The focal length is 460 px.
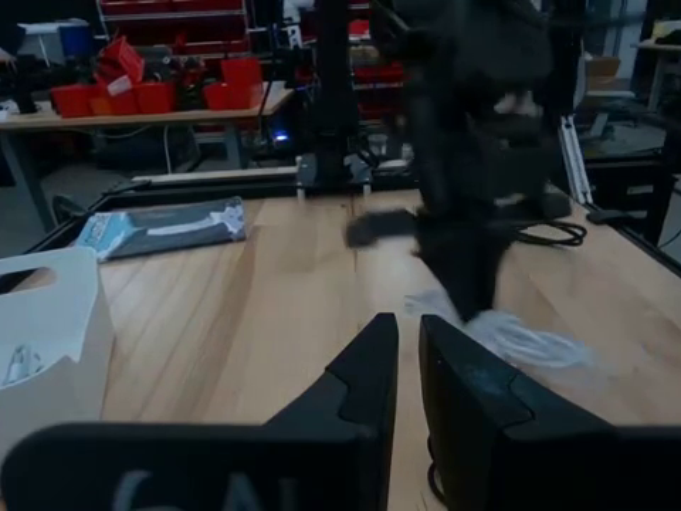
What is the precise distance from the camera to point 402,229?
32.3cm

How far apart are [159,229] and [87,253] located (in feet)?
0.704

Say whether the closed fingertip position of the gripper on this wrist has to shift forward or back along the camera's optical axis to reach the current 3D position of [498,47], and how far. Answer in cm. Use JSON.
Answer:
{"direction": "forward", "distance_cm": 16.6}

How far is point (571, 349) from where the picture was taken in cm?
37.3

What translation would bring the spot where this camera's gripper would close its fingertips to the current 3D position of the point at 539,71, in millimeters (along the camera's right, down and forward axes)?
(107, -135, 170)

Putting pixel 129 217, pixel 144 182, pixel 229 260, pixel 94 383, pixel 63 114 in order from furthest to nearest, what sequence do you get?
pixel 63 114 → pixel 144 182 → pixel 129 217 → pixel 229 260 → pixel 94 383

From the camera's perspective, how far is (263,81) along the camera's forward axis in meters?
2.101

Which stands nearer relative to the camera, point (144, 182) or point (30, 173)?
point (144, 182)

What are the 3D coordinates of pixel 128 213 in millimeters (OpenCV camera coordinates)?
(-317, -63, 712)

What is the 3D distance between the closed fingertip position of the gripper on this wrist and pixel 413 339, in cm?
30.8

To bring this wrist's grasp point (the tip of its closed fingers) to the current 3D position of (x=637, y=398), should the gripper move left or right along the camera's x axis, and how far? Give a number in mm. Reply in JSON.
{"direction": "right", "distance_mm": 203}

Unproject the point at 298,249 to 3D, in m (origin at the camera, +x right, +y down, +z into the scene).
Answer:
(-0.052, -0.008, 0.594)

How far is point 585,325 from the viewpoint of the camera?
0.403m

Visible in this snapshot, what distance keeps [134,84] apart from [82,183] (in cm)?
142.6

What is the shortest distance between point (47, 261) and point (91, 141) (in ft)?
11.759

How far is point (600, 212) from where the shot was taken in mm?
609

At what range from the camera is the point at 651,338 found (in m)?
0.379

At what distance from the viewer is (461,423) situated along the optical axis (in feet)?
0.243

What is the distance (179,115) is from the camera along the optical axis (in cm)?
200.9

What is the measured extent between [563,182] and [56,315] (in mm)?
703

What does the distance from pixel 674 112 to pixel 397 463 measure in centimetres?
77.6

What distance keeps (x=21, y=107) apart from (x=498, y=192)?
9.042 feet

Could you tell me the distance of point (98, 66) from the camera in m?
2.119

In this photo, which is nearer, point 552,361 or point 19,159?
point 552,361

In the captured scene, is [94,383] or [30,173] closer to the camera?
[94,383]

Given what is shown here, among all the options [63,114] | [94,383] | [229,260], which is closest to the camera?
[94,383]

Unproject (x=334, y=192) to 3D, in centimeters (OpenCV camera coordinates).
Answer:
(-0.9, -10.6, 77.5)
